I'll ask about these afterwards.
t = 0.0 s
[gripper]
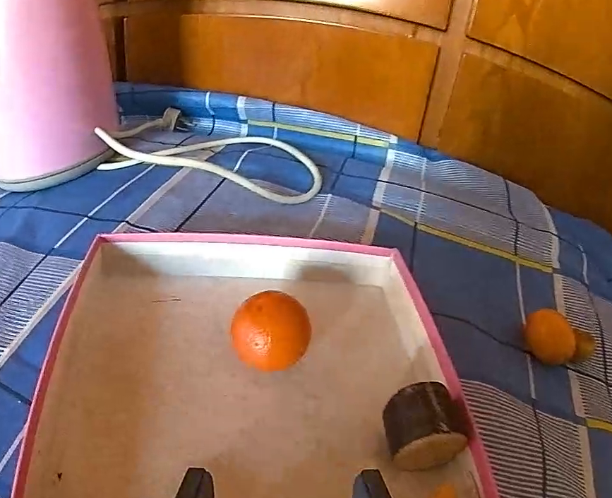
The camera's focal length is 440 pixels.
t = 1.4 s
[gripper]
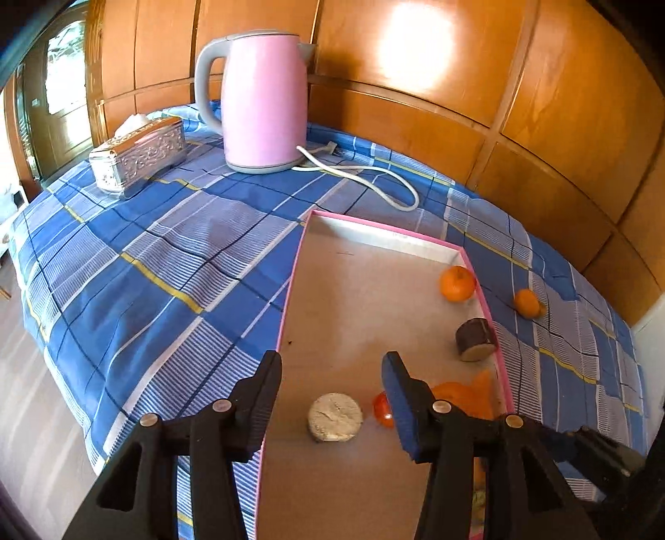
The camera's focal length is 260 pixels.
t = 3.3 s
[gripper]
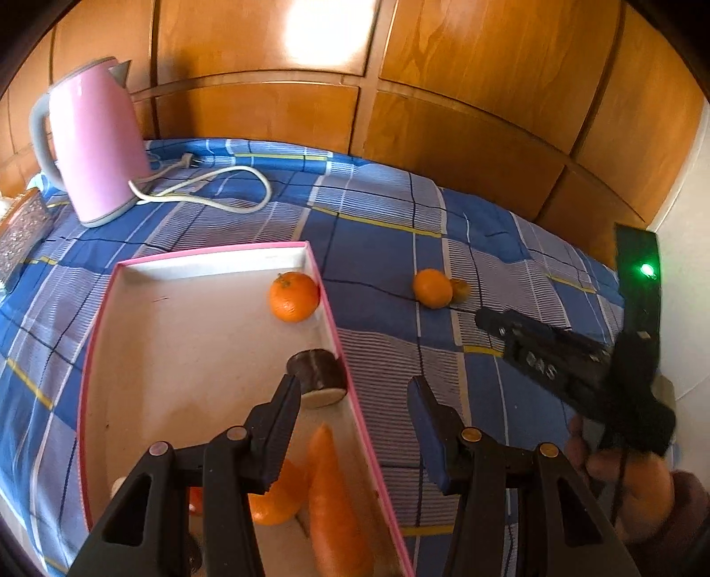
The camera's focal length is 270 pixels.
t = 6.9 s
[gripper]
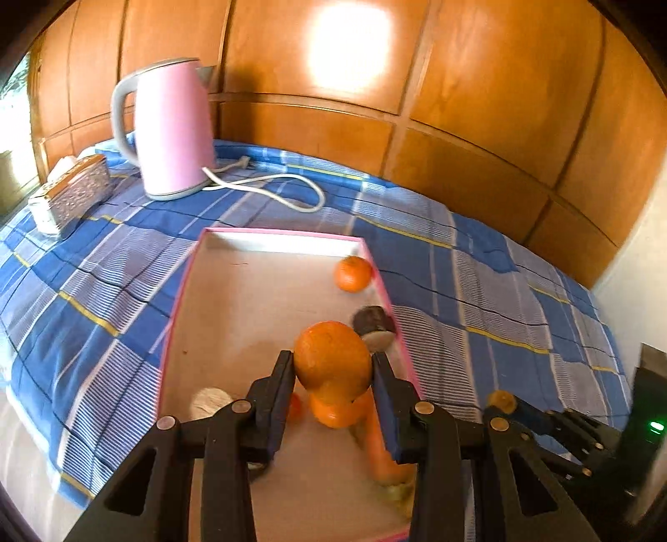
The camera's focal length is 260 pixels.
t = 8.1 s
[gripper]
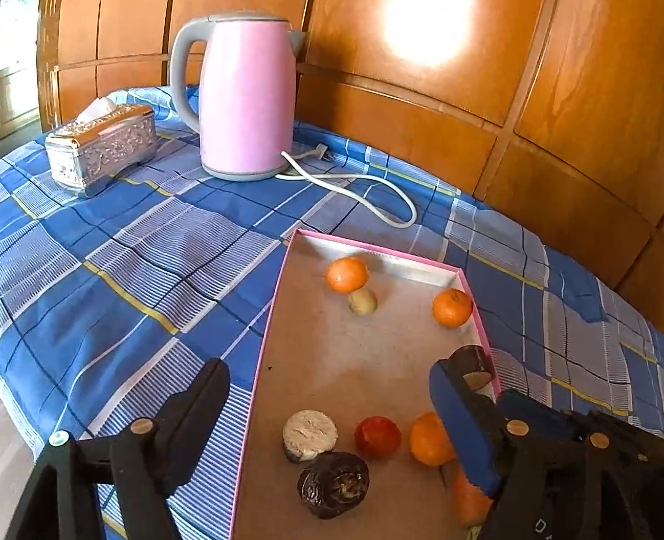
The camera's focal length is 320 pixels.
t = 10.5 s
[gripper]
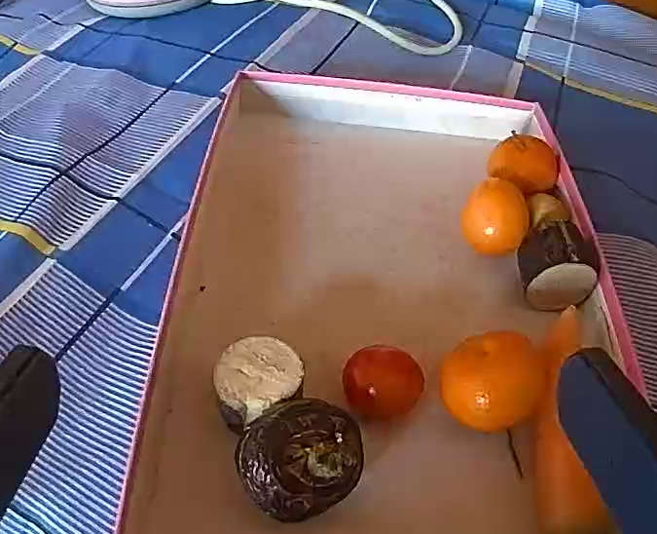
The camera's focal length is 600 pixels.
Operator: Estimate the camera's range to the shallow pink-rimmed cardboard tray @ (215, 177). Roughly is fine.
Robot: 296 mm
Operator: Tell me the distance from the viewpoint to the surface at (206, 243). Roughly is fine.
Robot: 277 mm
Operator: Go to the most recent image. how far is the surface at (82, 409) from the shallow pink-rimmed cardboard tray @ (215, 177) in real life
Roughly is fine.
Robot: 132 mm
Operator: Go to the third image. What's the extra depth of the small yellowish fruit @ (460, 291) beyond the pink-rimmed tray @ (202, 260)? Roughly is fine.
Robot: 45 mm
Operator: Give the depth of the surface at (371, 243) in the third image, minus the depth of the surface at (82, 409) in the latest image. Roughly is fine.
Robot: 68 mm
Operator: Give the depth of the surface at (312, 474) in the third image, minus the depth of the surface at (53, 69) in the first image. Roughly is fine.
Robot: -183 mm
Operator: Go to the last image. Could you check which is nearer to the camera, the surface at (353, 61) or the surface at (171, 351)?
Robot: the surface at (171, 351)
